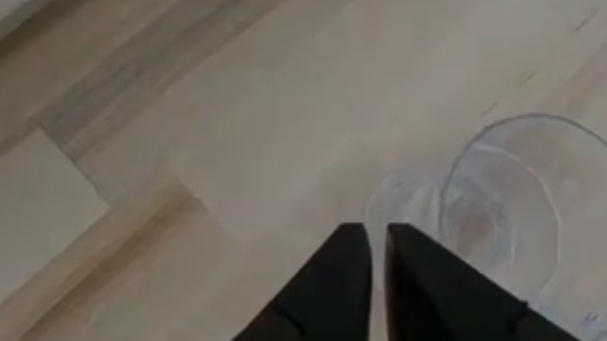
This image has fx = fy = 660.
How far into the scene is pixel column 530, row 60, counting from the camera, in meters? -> about 0.302 meters
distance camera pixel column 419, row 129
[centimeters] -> about 28.8 centimeters
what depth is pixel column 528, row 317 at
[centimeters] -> about 7.2 centimeters
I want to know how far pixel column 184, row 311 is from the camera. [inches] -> about 10.2 inches
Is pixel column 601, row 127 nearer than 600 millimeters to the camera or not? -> yes
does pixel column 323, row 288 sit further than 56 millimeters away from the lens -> yes
